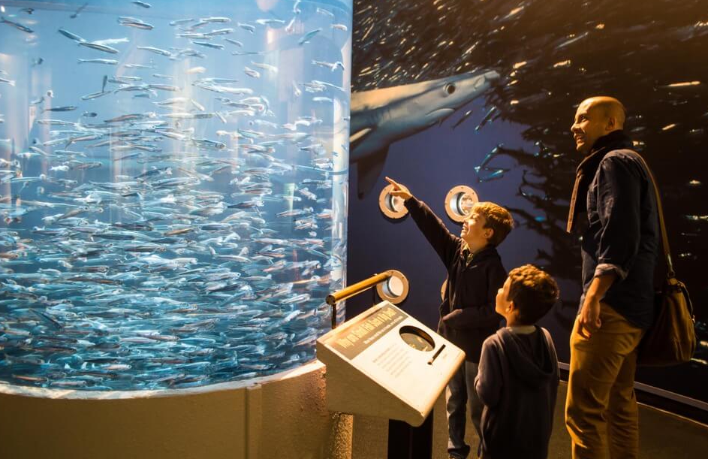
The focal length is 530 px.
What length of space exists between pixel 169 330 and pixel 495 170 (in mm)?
3592

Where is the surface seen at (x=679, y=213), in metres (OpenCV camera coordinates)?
(2.44, -0.12, 3.90)

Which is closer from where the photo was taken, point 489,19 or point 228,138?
point 228,138

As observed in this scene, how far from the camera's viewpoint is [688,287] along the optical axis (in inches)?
150

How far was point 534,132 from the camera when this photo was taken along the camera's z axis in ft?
15.3

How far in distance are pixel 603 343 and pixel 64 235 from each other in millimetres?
2289

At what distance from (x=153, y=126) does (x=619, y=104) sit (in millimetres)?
2102

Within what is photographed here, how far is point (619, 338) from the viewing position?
2.32 metres

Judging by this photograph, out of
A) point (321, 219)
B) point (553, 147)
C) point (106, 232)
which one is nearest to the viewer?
point (106, 232)

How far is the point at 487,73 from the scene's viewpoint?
4953 millimetres

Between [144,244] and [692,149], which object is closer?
[144,244]

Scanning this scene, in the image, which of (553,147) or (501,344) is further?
(553,147)

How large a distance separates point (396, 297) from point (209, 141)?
12.9ft

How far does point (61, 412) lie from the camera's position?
2045 millimetres

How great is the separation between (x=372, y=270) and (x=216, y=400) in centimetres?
394

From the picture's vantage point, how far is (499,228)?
2731mm

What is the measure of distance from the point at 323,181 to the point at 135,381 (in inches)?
45.0

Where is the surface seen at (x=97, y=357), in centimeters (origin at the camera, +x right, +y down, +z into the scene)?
(-101, 50, 210)

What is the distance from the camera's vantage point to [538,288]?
2208mm

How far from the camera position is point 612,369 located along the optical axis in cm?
232

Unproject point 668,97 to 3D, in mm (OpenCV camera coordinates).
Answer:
(2384, -1001, 3929)

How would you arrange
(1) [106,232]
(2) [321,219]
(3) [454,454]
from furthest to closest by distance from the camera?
(3) [454,454]
(2) [321,219]
(1) [106,232]

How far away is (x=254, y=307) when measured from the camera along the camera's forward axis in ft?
7.35
